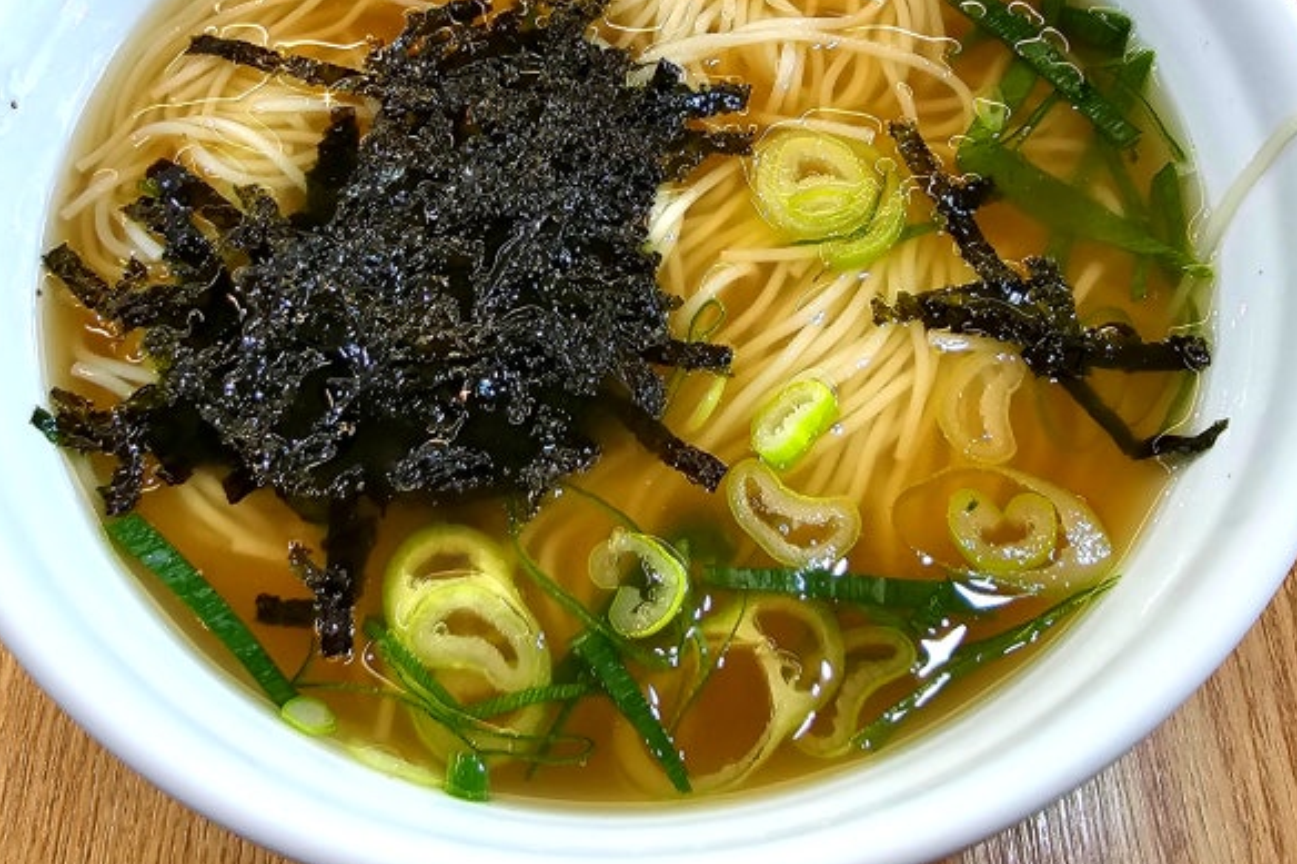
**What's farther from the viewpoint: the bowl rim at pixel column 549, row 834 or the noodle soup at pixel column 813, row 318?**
the noodle soup

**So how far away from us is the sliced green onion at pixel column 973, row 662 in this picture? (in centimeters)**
24.5 centimeters

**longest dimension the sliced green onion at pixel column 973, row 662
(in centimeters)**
4.3 centimeters

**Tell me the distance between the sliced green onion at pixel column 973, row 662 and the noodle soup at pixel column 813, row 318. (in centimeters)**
6.0 centimeters

